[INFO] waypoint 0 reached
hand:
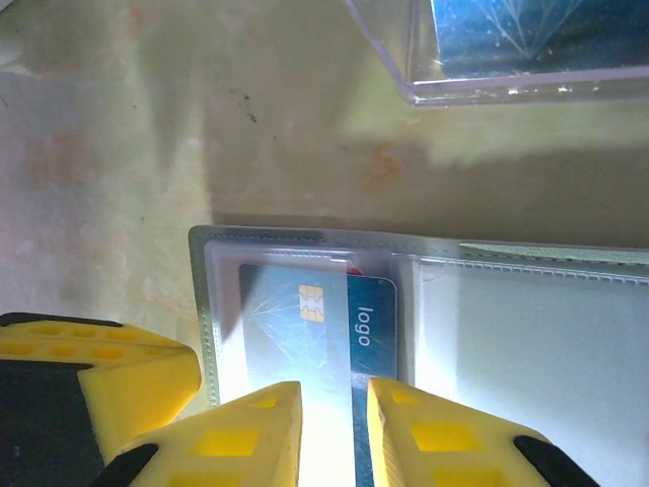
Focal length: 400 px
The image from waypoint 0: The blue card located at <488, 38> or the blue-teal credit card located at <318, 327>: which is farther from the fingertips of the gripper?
The blue card
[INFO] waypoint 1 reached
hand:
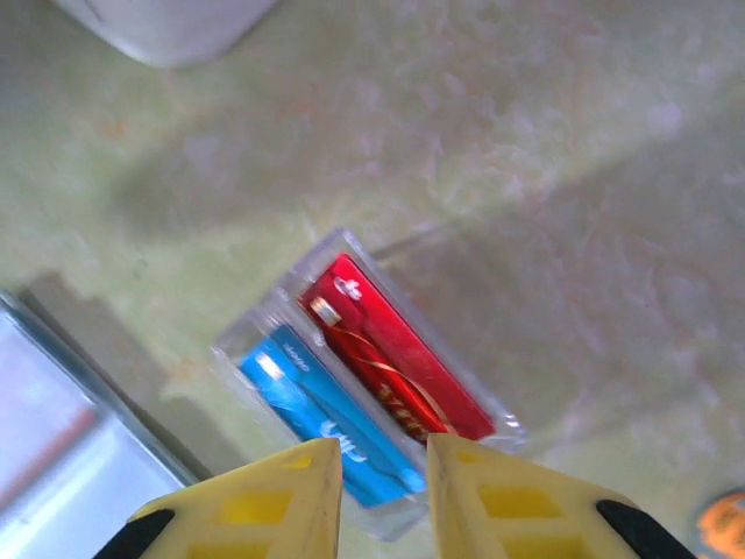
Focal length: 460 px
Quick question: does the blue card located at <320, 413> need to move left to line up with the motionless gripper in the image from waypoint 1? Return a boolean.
False
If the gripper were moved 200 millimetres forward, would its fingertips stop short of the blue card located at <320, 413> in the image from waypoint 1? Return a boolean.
False
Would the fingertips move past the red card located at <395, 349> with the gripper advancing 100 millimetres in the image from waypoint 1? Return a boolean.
True
